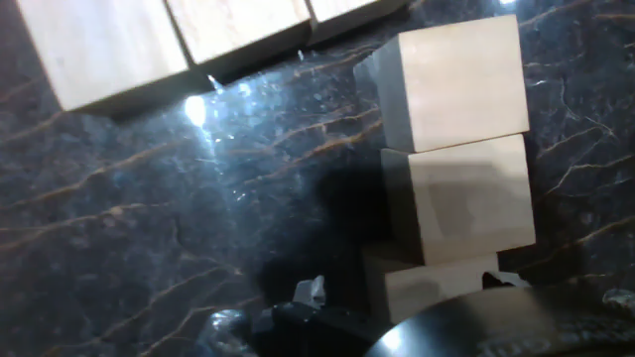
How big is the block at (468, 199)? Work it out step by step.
Physical span ≈ 7.6 cm
Edge pixels: (390, 209), (529, 192)
Span in the image = √((529 − 390)² + (209 − 192)²) = 140 px
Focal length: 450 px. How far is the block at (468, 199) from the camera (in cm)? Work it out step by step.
Depth = focal length × physical span ÷ span in the image = 450 × 7.6 ÷ 140 = 24.4 cm
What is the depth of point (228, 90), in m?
0.264
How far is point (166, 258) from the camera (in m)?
0.270
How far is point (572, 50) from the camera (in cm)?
28.6
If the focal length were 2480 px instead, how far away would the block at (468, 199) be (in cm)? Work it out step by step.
Depth = focal length × physical span ÷ span in the image = 2480 × 7.6 ÷ 140 = 134.6 cm
